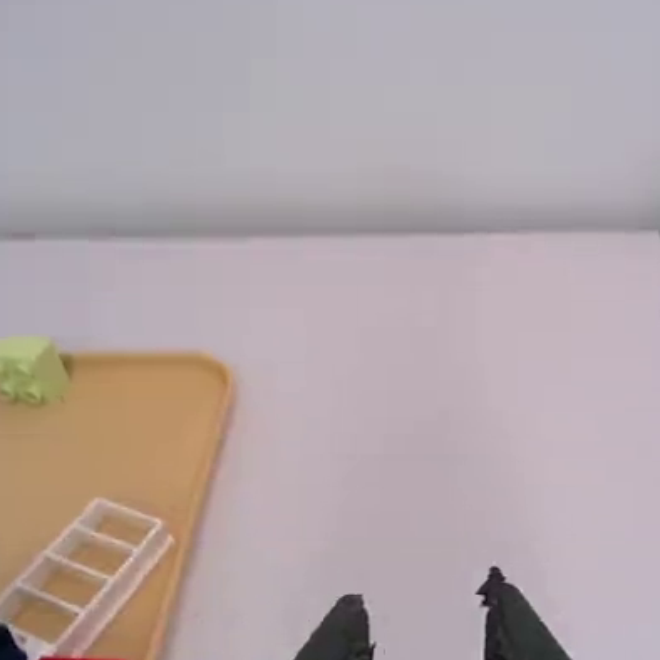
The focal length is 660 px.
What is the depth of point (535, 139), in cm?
52.4
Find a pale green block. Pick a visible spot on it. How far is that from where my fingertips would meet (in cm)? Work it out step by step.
Where the fingertips would meet: pixel (428, 624), depth ≈ 9.5 cm
Pale green block: pixel (25, 367), depth ≈ 35.3 cm
Forward = object depth − fingertip depth = 35.3 − 9.5 = 25.8 cm
Right of the fingertips ≈ -21.7 cm
Down from the fingertips ≈ -4.5 cm
Straight-line distance = √(forward² + right² + down²) = √(25.8² + (-21.7)² + (-4.5)²) = 34.0 cm
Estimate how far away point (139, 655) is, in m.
0.26
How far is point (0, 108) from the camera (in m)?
0.49
